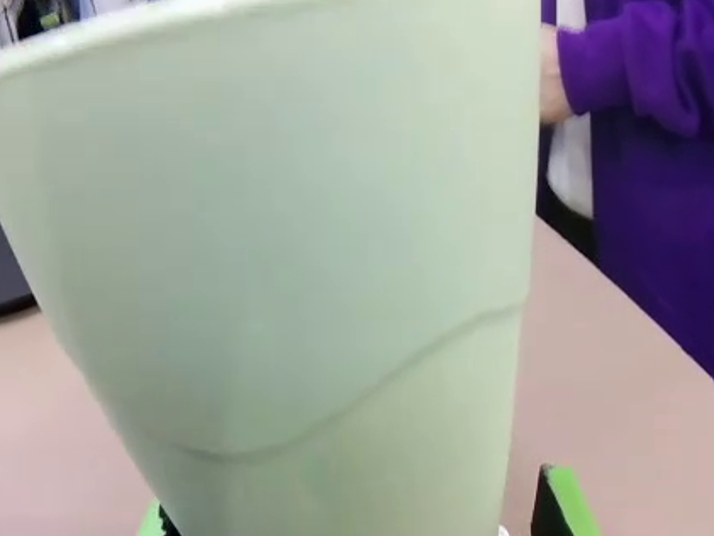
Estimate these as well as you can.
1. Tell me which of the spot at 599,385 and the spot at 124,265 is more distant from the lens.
spot at 599,385
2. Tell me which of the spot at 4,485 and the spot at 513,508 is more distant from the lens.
spot at 4,485
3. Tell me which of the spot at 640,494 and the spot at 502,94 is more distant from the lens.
spot at 640,494
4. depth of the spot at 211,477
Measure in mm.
81
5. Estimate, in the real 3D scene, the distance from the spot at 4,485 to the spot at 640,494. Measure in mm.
244
